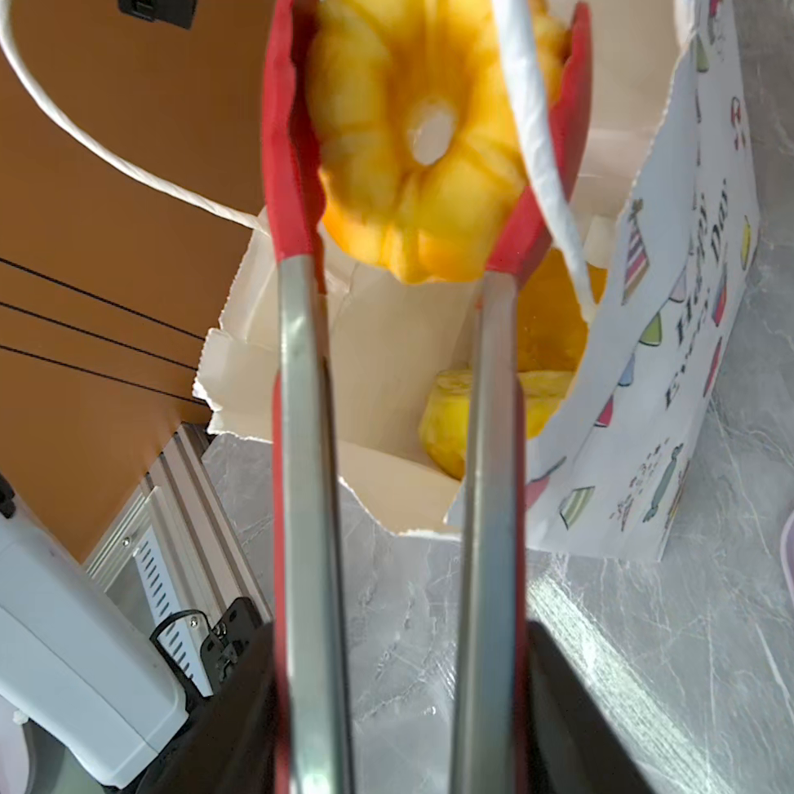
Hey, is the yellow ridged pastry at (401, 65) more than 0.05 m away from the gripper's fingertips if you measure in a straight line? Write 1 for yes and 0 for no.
1
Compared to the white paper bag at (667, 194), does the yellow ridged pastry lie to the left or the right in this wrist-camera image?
left
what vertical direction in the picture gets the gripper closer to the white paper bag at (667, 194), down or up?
up
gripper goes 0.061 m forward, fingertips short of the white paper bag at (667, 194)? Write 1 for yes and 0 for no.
1
